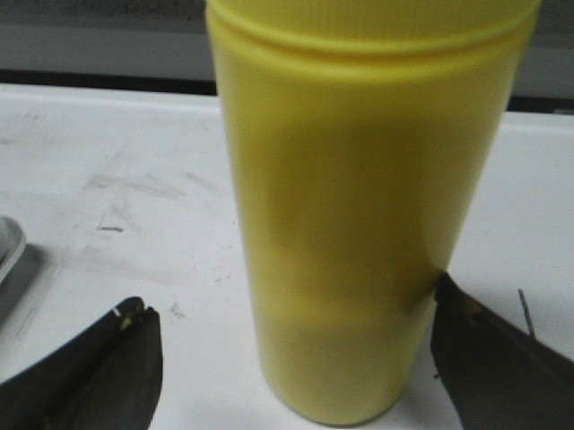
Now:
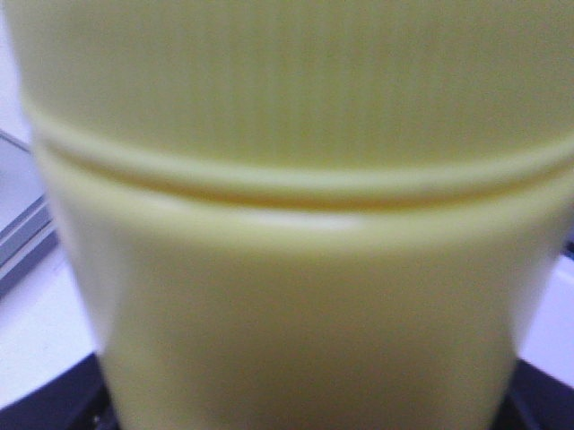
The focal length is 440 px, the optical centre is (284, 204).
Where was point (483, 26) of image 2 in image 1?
out of view
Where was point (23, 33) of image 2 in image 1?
out of view
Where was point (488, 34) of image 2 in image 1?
out of view
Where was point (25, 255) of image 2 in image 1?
out of view
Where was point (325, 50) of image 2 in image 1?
out of view
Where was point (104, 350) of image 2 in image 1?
moved
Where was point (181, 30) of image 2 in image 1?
out of view
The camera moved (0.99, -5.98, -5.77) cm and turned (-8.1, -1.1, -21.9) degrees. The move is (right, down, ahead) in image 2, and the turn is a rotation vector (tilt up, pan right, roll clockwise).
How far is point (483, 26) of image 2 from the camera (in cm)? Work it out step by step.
Same point in image 1: out of view, so can't triangulate
Depth ≈ 5.2 cm
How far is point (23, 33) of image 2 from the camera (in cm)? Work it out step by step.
Same point in image 1: out of view, so can't triangulate
Depth ≈ 6.0 cm
